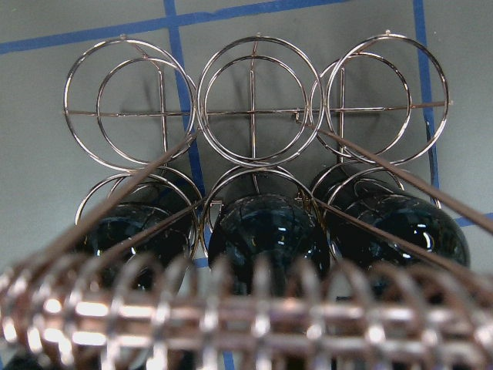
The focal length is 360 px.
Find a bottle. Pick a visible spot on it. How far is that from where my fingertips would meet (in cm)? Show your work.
Where the fingertips would meet: at (275, 316), depth: about 16.0 cm
Bottle: at (259, 225), depth: about 18.6 cm
Forward = object depth - fingertip depth = 18.6 - 16.0 = 2.6 cm
Right of the fingertips: about -0.7 cm
Down from the fingertips: about -3.8 cm
Distance = sqrt(forward^2 + right^2 + down^2) = sqrt(2.6^2 + (-0.7)^2 + (-3.8)^2) = 4.7 cm
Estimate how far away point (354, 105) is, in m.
0.349
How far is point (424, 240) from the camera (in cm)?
18.8
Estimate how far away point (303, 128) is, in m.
0.347
